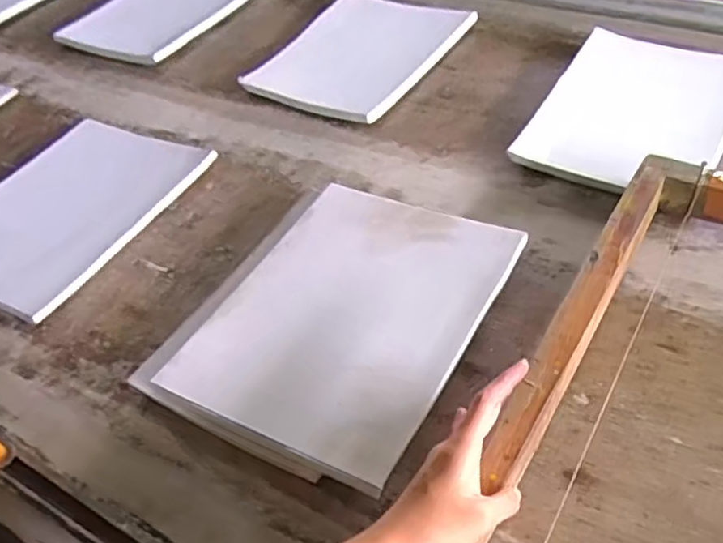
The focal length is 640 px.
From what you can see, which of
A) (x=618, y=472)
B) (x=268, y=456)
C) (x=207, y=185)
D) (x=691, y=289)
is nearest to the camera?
(x=618, y=472)

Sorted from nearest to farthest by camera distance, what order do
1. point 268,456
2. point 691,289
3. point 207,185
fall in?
point 268,456, point 691,289, point 207,185

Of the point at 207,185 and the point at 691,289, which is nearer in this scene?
the point at 691,289

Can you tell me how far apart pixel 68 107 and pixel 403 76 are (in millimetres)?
481

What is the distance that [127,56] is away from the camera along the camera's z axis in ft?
3.438

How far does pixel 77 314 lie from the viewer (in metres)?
0.659

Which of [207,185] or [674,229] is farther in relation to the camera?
[207,185]

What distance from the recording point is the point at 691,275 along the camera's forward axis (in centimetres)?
55.8

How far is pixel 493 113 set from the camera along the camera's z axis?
0.773 metres

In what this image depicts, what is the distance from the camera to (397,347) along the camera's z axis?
0.522 m

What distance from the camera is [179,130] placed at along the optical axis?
0.874 meters

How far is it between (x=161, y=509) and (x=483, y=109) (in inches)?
22.15

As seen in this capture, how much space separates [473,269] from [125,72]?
27.44 inches

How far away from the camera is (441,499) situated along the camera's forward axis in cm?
37.3

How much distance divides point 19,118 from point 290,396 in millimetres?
665

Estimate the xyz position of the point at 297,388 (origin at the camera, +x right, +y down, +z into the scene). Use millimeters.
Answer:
(-50, 95, 514)

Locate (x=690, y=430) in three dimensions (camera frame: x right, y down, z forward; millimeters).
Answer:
(249, 120, 456)

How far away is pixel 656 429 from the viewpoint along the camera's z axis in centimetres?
46.3

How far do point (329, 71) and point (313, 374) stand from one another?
0.502m

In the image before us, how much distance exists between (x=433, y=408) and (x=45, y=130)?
2.317ft

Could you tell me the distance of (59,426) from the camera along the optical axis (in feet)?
1.886

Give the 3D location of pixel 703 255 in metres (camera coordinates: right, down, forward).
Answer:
(0.318, -0.014, 0.571)
